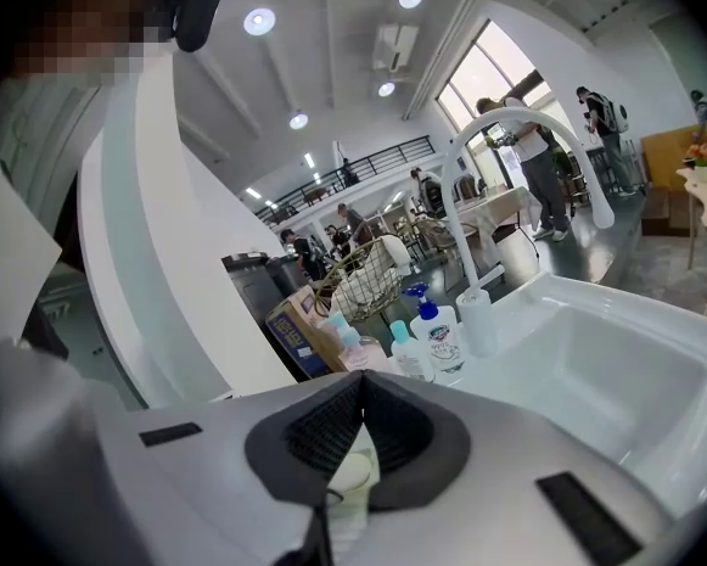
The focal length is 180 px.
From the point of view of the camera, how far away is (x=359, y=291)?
821 mm

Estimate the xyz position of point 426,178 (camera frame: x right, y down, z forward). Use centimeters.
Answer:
(96.3, -140.5, 215.3)

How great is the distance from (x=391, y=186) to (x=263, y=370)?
19.561ft

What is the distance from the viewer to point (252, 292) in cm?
90.0

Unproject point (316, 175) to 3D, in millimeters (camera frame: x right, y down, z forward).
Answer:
(-1177, -3364, 5281)

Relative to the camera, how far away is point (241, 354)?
0.427 metres

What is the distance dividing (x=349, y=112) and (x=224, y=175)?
12.699 feet

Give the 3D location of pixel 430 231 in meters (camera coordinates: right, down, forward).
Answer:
(0.592, -0.398, 1.327)

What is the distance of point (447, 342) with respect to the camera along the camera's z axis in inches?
10.55

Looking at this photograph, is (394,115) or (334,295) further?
(394,115)

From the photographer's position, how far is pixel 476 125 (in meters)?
0.158

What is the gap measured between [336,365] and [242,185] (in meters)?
5.735

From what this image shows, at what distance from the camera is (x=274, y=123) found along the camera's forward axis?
3.620 m

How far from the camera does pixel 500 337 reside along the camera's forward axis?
10.57 inches

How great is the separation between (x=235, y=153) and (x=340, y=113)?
3.014m

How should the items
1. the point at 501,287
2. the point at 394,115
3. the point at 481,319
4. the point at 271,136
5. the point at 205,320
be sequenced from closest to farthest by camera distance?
1. the point at 481,319
2. the point at 205,320
3. the point at 501,287
4. the point at 271,136
5. the point at 394,115

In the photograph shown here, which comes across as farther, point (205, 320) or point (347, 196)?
point (347, 196)

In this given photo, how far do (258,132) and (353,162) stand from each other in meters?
2.844

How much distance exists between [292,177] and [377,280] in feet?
18.465

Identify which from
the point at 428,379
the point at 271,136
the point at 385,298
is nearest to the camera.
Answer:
the point at 428,379

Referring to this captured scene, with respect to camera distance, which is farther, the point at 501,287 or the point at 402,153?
the point at 402,153

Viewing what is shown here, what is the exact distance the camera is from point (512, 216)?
1186 millimetres

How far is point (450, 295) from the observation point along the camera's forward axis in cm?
155.6
